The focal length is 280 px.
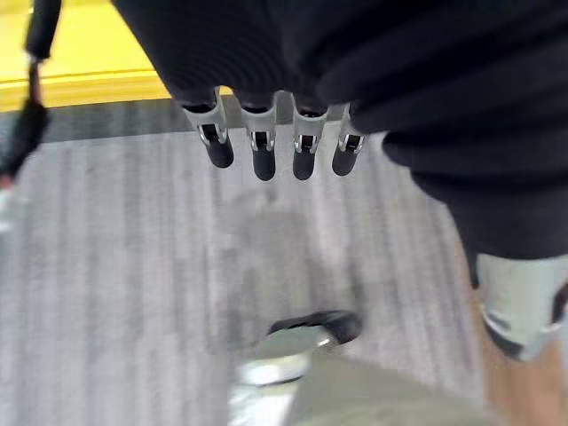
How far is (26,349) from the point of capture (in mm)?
512

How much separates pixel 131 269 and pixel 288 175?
384 mm

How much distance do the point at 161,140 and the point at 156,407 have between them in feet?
1.780

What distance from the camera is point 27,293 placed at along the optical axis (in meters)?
0.530

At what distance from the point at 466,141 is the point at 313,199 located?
56.3 centimetres

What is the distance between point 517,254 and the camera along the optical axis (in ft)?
0.240

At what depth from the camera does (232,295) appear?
57.2cm

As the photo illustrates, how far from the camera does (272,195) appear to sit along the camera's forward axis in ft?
2.023

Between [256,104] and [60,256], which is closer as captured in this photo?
[256,104]

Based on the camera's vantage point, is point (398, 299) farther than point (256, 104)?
Yes

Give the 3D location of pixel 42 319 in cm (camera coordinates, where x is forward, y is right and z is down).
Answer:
(52.5, -47.3, 17.0)

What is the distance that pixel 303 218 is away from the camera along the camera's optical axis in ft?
2.015

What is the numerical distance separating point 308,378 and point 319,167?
509 mm

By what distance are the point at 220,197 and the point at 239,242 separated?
10.9 centimetres

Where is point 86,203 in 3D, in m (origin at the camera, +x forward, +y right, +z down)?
(0.574, -0.422, -0.054)

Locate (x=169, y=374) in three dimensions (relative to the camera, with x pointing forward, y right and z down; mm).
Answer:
(534, -234, 278)

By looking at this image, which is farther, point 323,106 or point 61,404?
point 61,404

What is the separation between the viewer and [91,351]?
1.727 feet

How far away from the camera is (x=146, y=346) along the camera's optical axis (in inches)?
21.21

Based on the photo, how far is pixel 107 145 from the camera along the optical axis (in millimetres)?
601

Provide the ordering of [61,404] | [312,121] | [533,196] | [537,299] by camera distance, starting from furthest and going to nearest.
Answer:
[61,404]
[312,121]
[537,299]
[533,196]

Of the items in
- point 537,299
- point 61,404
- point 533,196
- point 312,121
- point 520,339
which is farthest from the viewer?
point 61,404

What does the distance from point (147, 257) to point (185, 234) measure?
8.7 cm
